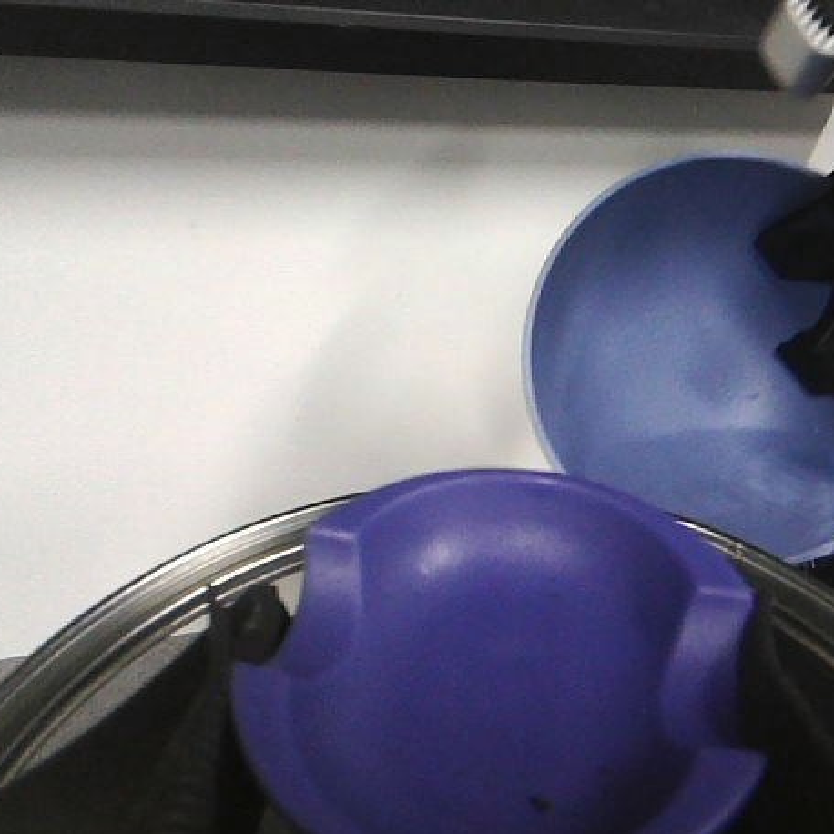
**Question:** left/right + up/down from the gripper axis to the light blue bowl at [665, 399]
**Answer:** Move 0.067 meters to the right and 0.047 meters down.

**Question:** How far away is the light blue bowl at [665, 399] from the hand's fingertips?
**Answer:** I'd put it at 0.235 meters.

